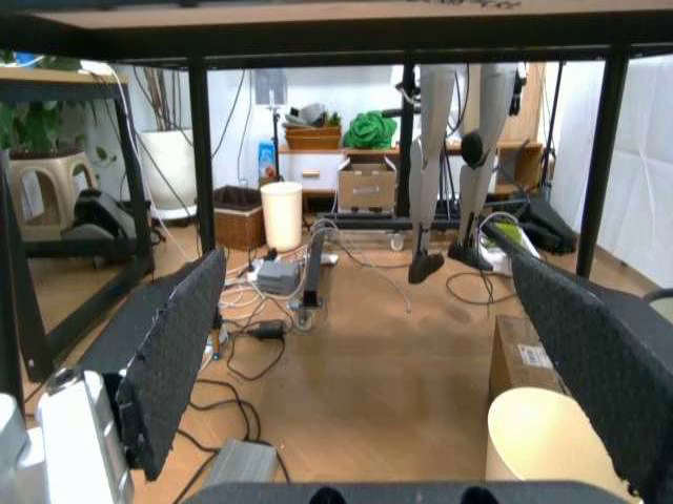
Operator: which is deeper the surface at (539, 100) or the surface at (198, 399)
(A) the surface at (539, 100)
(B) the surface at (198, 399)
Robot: (A) the surface at (539, 100)
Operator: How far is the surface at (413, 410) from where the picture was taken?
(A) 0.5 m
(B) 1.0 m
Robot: (B) 1.0 m
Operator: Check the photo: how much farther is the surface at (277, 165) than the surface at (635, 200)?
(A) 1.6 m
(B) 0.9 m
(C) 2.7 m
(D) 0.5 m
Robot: (D) 0.5 m
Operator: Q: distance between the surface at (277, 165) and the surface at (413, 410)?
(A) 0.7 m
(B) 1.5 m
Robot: (B) 1.5 m
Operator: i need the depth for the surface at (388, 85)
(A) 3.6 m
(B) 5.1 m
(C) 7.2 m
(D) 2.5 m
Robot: (D) 2.5 m
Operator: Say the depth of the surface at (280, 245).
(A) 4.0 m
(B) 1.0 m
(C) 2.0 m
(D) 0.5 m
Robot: (C) 2.0 m
